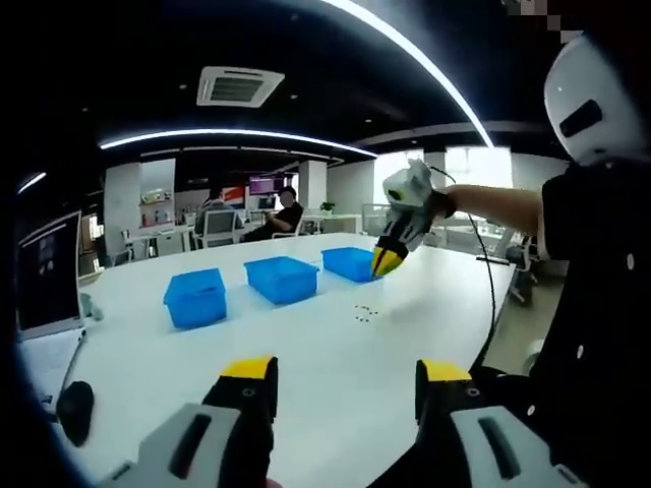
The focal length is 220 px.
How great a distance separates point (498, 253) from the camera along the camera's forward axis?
4.325ft

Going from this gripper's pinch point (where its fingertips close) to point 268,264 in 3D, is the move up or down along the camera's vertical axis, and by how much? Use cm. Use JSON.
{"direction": "up", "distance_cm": 4.7}

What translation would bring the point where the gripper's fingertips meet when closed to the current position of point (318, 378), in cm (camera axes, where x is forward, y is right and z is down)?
(9.4, -2.2, 8.0)

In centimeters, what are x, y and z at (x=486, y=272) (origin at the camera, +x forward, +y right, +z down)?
(59.8, 48.9, 3.2)

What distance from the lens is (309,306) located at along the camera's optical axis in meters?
0.395

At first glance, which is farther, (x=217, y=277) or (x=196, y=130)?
(x=196, y=130)

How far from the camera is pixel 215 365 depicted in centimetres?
21.7

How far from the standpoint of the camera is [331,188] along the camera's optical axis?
555.3 centimetres

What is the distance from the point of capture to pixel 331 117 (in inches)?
122.67

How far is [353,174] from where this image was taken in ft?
16.845

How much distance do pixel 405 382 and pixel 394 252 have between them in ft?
0.638

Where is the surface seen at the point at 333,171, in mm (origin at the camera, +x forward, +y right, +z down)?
(5435, -195, -2488)

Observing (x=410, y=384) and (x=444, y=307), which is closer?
(x=410, y=384)

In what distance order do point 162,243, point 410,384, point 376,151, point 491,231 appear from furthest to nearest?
point 376,151, point 491,231, point 162,243, point 410,384

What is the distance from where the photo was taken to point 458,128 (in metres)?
2.967

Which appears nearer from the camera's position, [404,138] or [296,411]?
[296,411]

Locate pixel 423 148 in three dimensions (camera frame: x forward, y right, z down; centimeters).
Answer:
(432.7, 198.8, -273.1)

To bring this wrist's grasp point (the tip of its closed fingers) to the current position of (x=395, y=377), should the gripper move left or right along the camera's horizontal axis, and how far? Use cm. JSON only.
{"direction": "right", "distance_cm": 6.6}

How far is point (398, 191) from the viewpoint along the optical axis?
313 millimetres

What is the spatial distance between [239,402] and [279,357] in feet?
0.658

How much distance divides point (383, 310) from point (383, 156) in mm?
5271

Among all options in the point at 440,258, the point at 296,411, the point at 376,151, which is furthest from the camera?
the point at 376,151

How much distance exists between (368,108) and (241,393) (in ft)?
12.356

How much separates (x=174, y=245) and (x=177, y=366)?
3131mm

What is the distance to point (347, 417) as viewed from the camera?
0.164 m

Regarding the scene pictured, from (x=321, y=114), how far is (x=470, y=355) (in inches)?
150.16

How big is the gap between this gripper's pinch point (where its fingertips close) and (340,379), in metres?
0.123
